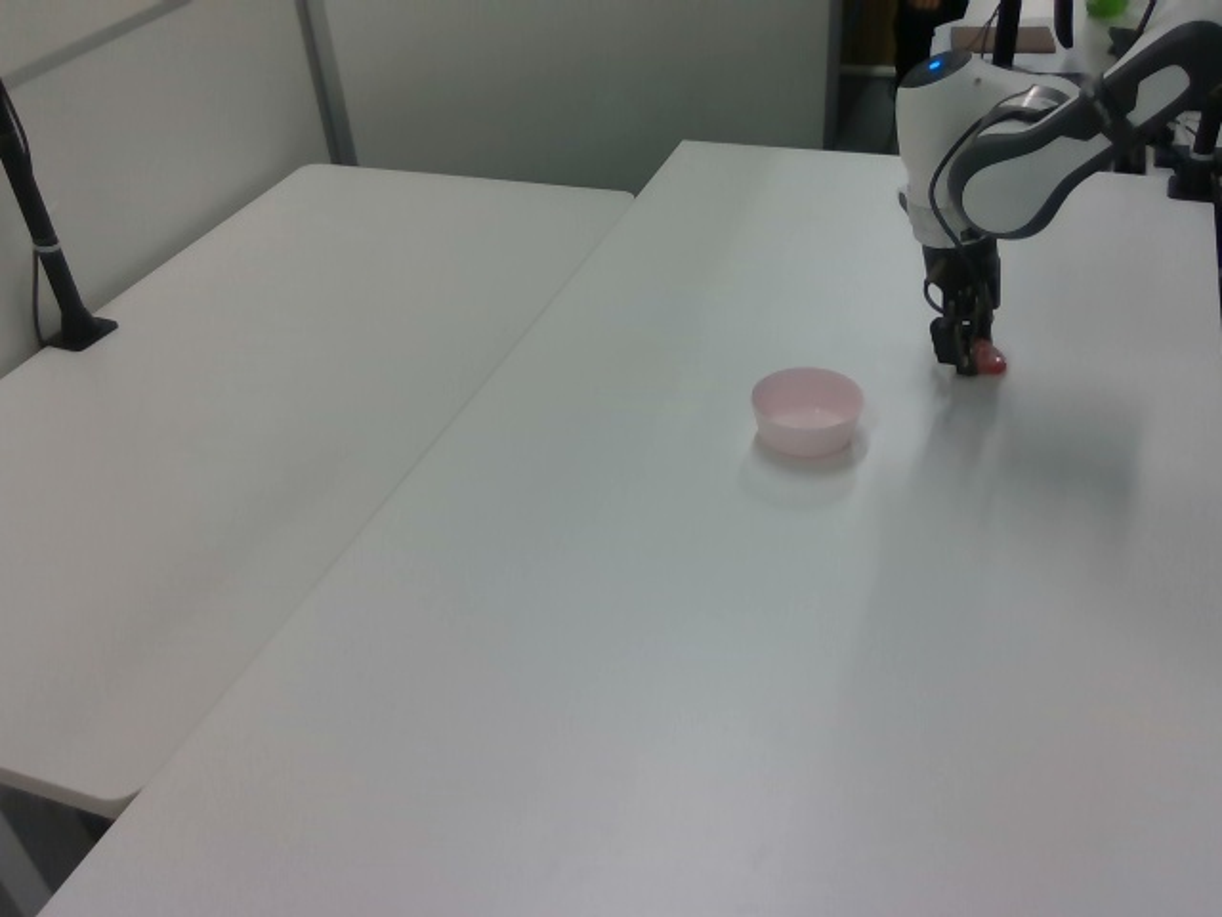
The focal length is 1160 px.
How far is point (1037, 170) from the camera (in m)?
1.001
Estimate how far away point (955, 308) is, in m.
1.233
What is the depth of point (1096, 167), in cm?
98.4
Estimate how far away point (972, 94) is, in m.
1.088
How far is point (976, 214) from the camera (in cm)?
104.6
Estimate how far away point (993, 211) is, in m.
1.033
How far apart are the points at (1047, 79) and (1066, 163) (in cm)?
14.2
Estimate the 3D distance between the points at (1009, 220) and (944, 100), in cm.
14.2
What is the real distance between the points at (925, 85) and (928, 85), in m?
0.004
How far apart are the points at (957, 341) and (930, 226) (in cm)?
13.2
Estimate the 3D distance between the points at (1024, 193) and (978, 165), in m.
0.047
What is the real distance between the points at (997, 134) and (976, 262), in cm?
19.2
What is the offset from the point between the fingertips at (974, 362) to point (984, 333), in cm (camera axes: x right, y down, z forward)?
1.0, -3.2, -0.3
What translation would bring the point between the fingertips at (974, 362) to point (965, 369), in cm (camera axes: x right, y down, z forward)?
-2.1, 1.1, -3.5
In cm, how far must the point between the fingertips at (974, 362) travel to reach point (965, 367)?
4.4
